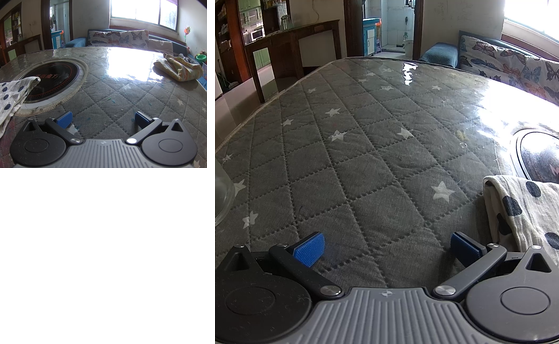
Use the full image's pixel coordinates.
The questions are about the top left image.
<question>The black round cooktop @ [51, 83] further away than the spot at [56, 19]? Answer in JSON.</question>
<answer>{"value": false}</answer>
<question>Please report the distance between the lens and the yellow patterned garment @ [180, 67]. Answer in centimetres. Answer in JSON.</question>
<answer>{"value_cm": 26.8}</answer>
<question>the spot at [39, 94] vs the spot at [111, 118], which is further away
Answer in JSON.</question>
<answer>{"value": "spot at [39, 94]"}</answer>
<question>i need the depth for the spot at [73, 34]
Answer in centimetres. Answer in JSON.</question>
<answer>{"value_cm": 179.1}</answer>
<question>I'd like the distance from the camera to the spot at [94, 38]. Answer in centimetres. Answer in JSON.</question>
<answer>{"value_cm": 157.7}</answer>
